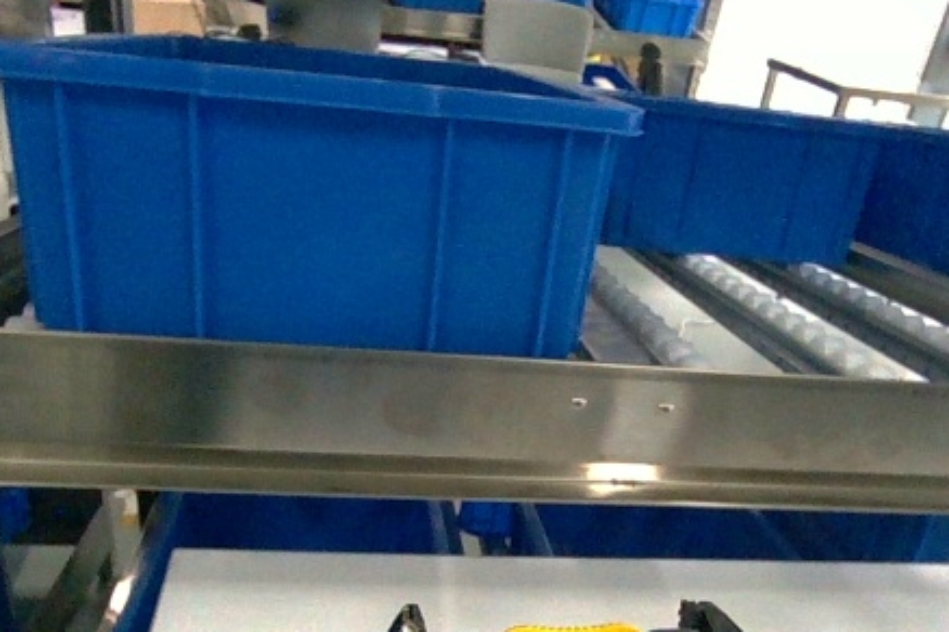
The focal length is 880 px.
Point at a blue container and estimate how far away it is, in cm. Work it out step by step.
Location: (193, 169)
Endpoints: (19, 177), (598, 212)
Size in the image = √((598 - 19)² + (212 - 177)²) = 580 px
Actual size ≈ 31.4 cm
Distance from the camera = focal length × actual size / size in the image = 880 × 31.4 / 580 = 47.6 cm
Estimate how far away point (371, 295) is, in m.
0.51
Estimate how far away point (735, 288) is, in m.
0.91
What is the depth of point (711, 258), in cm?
104.2
